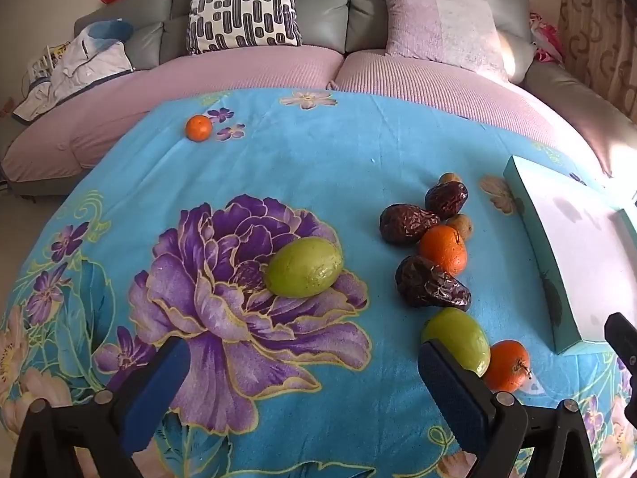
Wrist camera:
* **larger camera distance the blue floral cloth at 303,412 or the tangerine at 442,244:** the tangerine
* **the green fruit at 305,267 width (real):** 37 millimetres
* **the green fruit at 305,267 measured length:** 53 millimetres
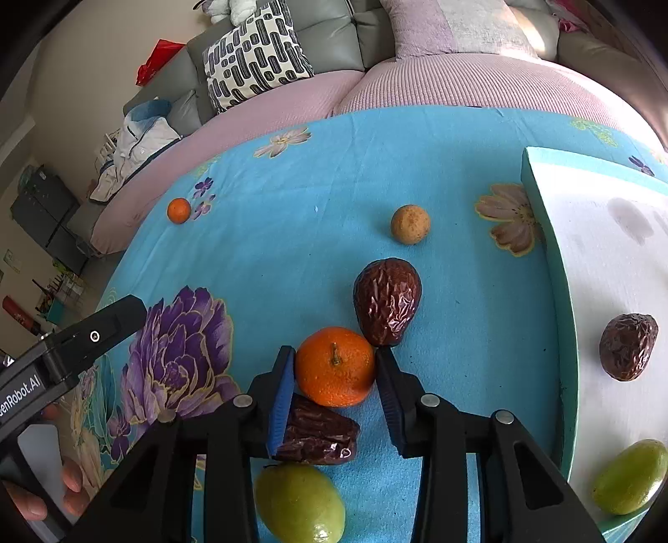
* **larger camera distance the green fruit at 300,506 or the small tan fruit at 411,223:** the small tan fruit
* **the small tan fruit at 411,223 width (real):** 25 millimetres
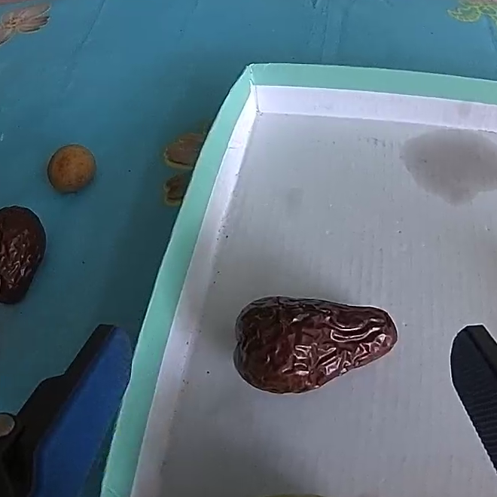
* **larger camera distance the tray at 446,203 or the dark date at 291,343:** the tray
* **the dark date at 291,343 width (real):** 30 millimetres
